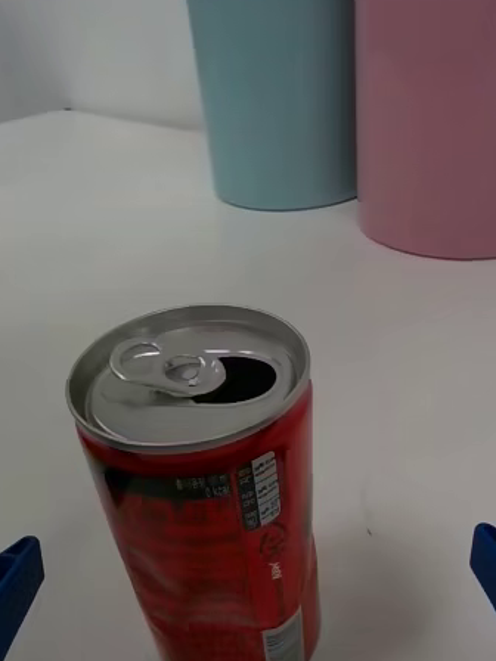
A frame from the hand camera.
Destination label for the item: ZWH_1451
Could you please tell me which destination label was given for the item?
ZWH_1451
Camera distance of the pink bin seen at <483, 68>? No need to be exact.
33 cm
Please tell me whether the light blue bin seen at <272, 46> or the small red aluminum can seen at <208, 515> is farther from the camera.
The light blue bin
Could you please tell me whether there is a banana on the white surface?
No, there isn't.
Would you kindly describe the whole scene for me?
An opened red drink can with a silver top stands on a white surface. Behind it are a light blue container and a pink container side by side, with a pale wall in the background. Blue gripper tips are visible at the lower left and right edges.
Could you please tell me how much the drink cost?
Sorry, the photo can't show that.
